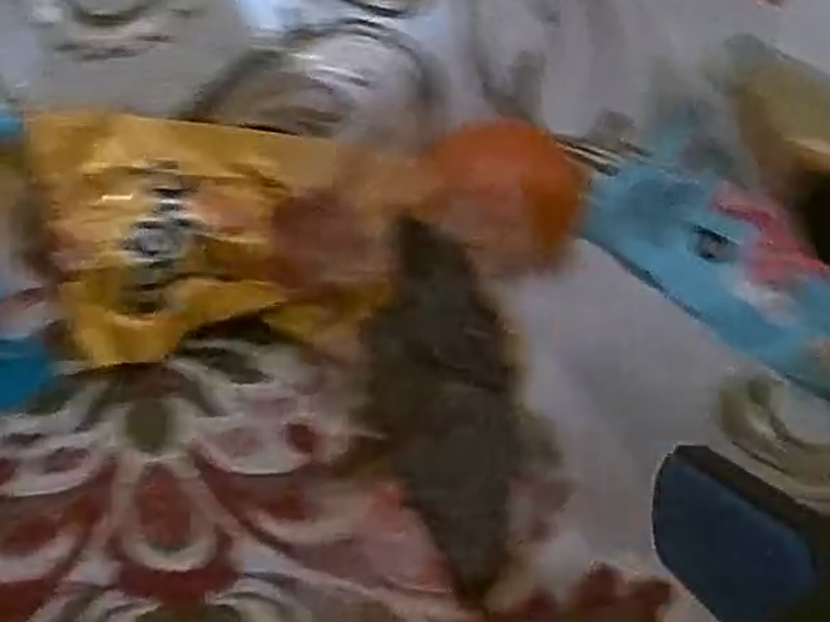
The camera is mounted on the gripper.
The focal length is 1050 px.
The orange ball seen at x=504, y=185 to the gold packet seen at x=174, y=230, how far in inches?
2.8
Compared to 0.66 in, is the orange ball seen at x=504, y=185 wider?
yes
